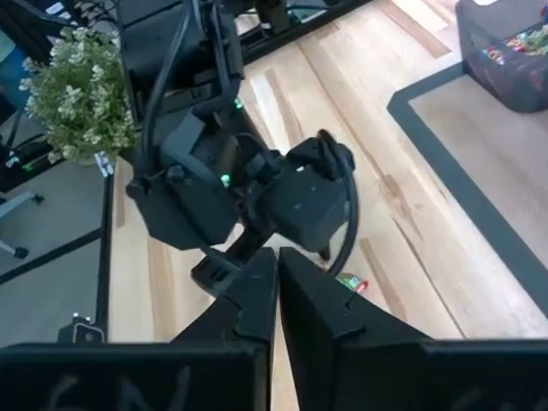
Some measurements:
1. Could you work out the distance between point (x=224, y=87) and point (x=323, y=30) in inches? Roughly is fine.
19 inches
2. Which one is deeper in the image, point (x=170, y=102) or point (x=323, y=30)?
Point (x=323, y=30)
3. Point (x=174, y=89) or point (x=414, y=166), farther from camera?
Point (x=414, y=166)
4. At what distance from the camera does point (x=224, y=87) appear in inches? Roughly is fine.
9 inches
